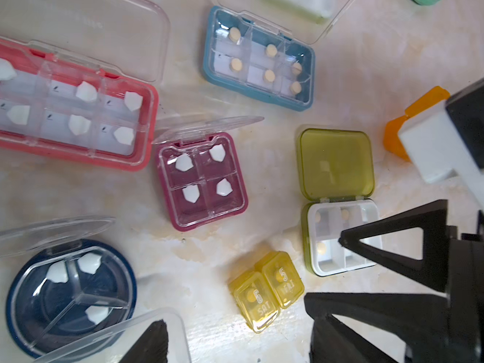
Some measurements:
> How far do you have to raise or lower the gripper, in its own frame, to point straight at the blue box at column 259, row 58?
up by 94 mm
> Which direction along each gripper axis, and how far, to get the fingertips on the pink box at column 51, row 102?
left by 128 mm, up by 67 mm, forward by 119 mm
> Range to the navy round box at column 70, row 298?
around 162 mm
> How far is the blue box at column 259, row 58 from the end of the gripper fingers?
around 231 mm
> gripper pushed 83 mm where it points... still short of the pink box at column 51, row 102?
yes
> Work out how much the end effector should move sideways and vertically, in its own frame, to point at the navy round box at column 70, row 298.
left by 109 mm, down by 40 mm
